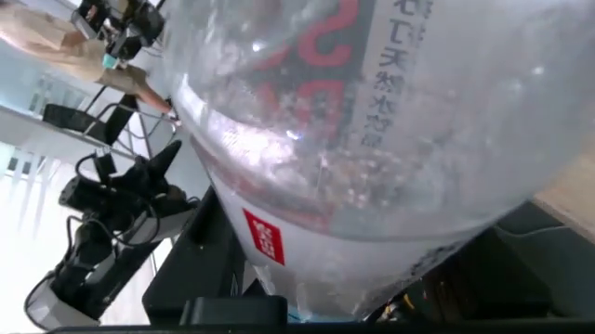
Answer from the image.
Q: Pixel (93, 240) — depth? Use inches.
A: 21.6 in.
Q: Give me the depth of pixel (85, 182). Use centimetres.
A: 50.5 cm.
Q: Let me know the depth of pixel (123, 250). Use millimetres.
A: 590 mm.
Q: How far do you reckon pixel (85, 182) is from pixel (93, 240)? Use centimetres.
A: 11.9 cm.
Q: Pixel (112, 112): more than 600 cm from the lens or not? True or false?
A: False.
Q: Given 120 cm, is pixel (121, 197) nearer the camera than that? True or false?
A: True.
